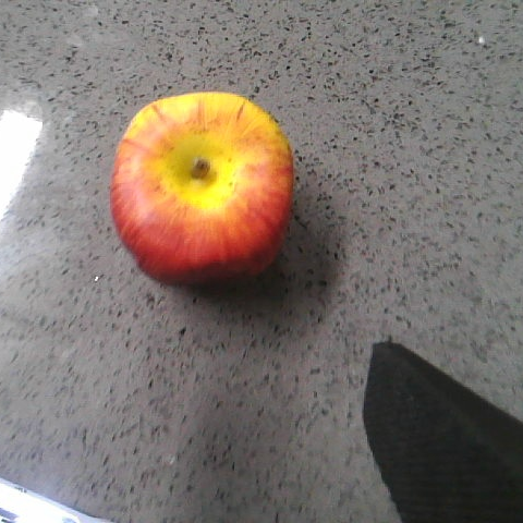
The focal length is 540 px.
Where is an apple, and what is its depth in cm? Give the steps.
Position in the image: (202, 179)
Edges: (201, 93), (201, 282)
Size in pixels = 282 - 93 = 189 px
Physical size ~ 6.3 cm
Distance = focal length * physical size / size in pixels = 540 * 6.3 / 189 = 18.0 cm
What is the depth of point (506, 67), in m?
0.243
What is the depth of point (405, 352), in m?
0.109
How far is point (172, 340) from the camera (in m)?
0.221
